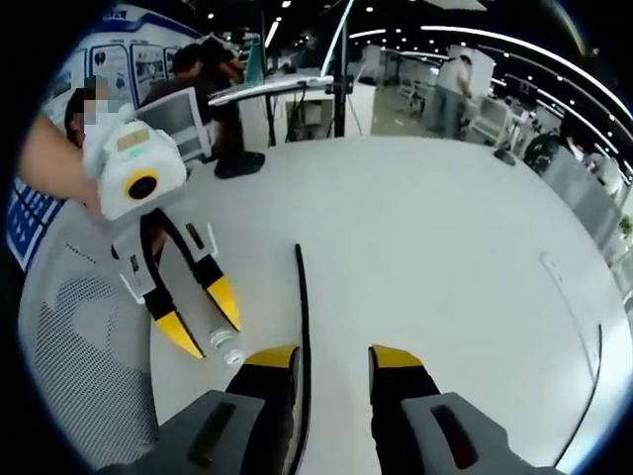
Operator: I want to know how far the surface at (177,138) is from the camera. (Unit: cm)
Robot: Approximately 84.6 cm.
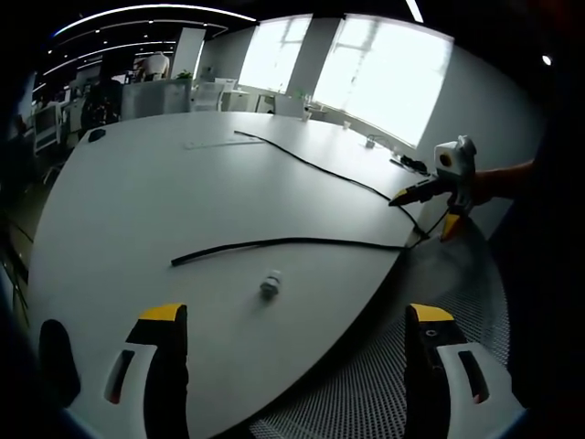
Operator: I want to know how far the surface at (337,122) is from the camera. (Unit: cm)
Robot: Approximately 258.6 cm.
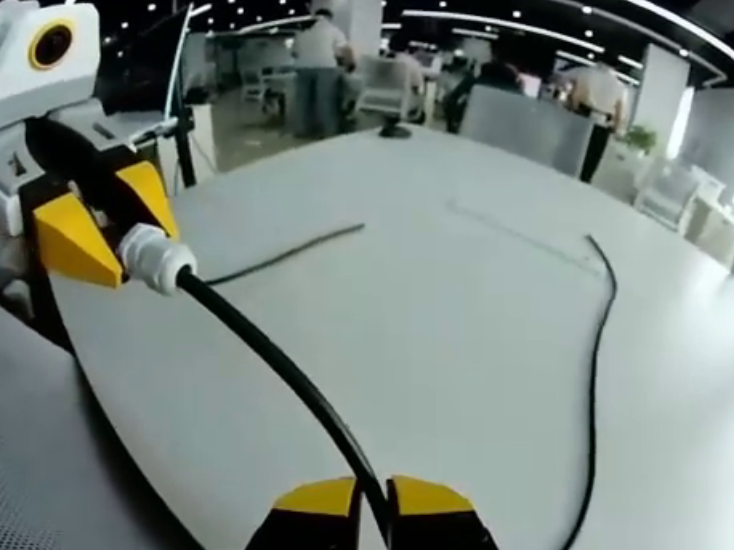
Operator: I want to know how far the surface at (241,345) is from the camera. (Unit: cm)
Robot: Approximately 30.0 cm.
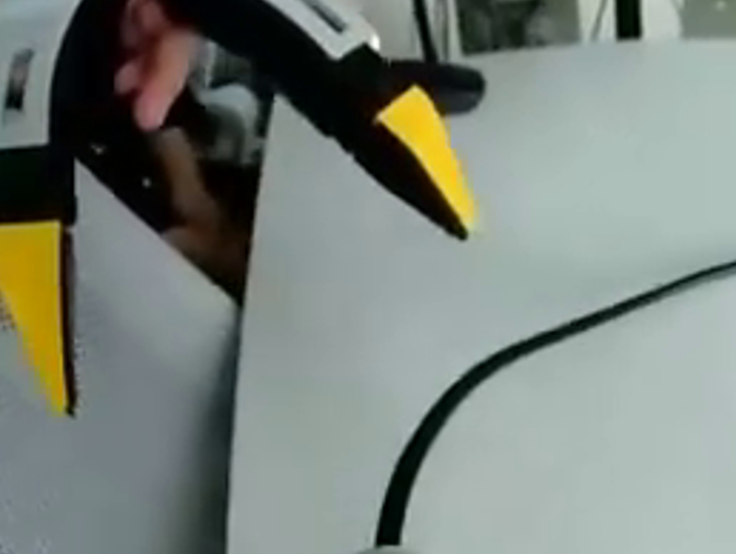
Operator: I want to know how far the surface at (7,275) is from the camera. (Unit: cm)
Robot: Approximately 13.6 cm.
